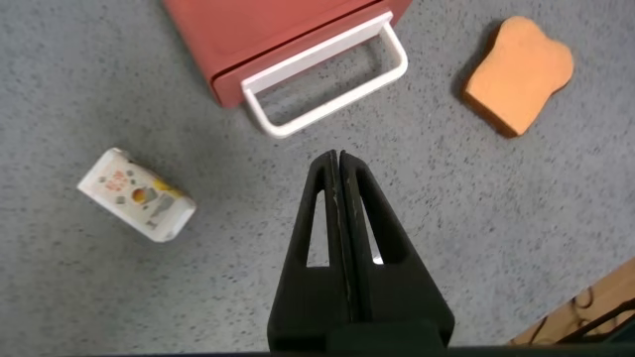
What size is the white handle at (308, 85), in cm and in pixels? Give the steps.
True size ≈ 14.8 cm
Edges: (254, 113), (398, 42)
Size in the image = √((398 − 254)² + (113 − 42)²) = 161 px
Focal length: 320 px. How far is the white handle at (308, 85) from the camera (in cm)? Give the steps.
Depth = focal length × true size ÷ size in the image = 320 × 14.8 ÷ 161 = 29.4 cm
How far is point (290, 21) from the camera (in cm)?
25.0
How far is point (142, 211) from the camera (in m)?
0.255
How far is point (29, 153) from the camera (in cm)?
28.5
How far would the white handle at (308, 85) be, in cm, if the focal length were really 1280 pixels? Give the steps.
Depth = focal length × true size ÷ size in the image = 1280 × 14.8 ÷ 161 = 117.7 cm
